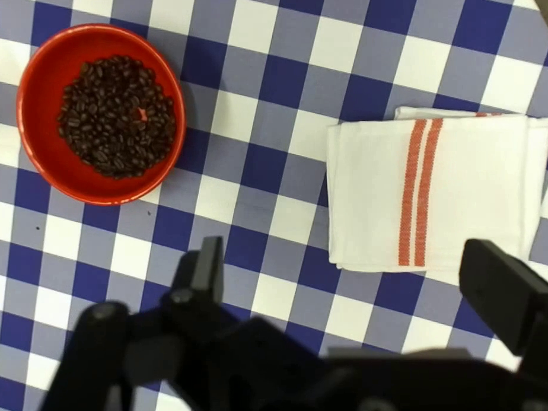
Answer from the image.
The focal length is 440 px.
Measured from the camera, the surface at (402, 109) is 39.8 centimeters away.
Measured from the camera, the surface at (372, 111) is 41.7 centimeters away.
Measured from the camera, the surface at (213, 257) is 13.7 centimeters away.
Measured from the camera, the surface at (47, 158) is 41.0 centimeters away.
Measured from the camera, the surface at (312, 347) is 47.1 centimeters away.
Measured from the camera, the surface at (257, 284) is 46.3 centimeters away.
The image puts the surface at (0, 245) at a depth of 47.7 centimeters.
